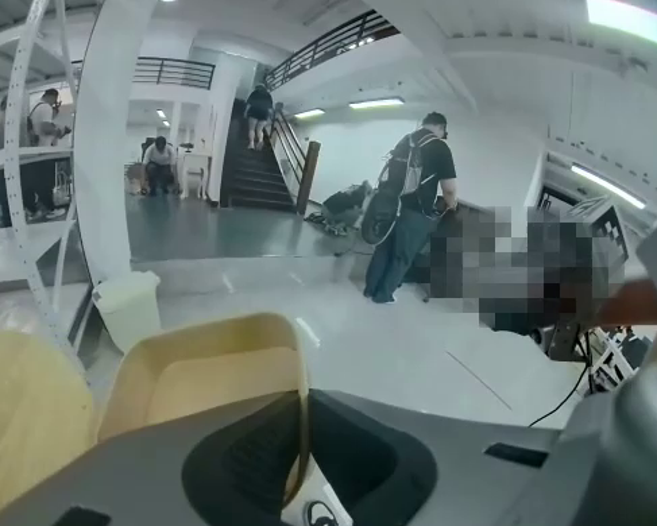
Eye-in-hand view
Depth estimate for the surface at column 180, row 269, please.
Approx. 126 centimetres.
The surface at column 444, row 293 is how far from the surface at column 176, row 287?
Approx. 322 centimetres.
Which is closer to where the photo was taken from, the surface at column 483, row 201 or the surface at column 176, row 287?
The surface at column 176, row 287.
How far into the scene is the surface at column 444, row 293, counting from the camera?
Approx. 277 centimetres.
